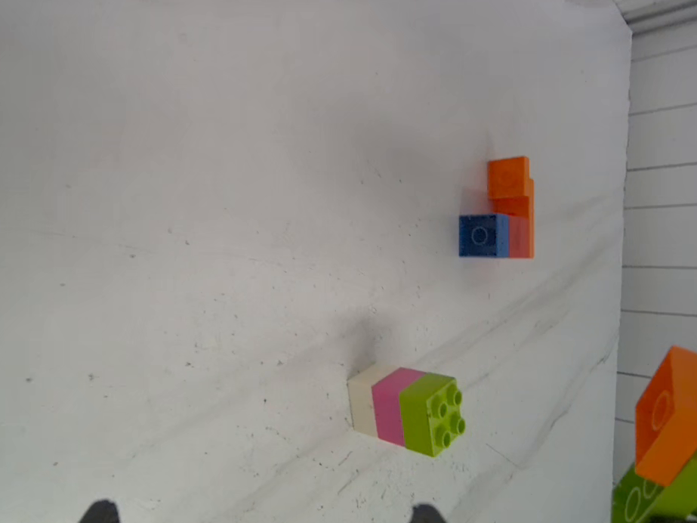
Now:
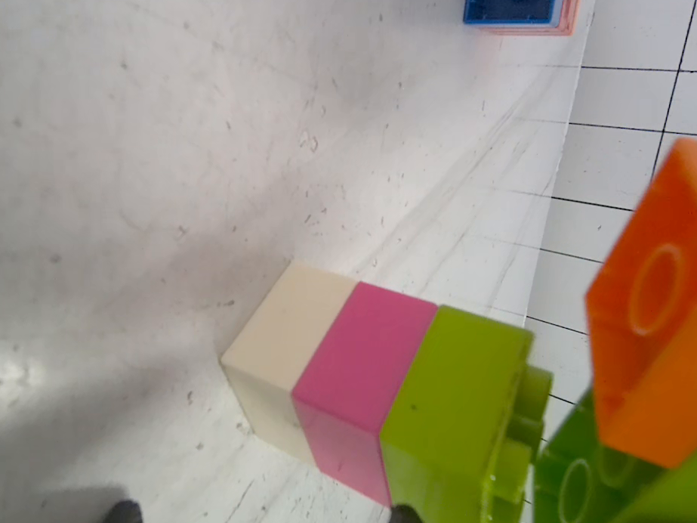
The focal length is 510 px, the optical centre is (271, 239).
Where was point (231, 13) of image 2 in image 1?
[343, 269]
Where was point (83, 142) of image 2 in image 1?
[306, 303]
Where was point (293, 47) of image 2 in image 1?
[364, 276]
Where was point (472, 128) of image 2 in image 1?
[482, 308]
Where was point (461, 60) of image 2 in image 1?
[462, 274]
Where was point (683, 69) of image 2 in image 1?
out of view
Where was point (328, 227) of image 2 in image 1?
[384, 344]
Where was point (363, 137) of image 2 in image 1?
[399, 308]
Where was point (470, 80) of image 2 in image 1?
[473, 283]
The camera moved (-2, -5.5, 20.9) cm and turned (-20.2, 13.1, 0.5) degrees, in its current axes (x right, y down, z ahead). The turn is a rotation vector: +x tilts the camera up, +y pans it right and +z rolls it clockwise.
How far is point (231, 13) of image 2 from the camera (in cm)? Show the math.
In image 1: (343, 269)
Lens distortion: small, but non-square pixels can throw off triangulation
Estimated depth ~ 9.0 cm
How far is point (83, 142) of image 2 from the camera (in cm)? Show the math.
In image 1: (306, 303)
Lens distortion: small
Corrected for the turn = (306, 303) rotated by (20.2, -13.1, -0.5) degrees = (187, 120)
Parallax in x = 187 - 83 = 104 px
Pixels from centre = 187 - 271 = -84 px
Depth = (focal length * move right - pixels from centre * move ahead) / parallax = (510 * (-2) - (-84) * 20.9) / 104 = (-1020 - (-1755.6)) / 104 = 735.6 / 104 = 7.1 cm
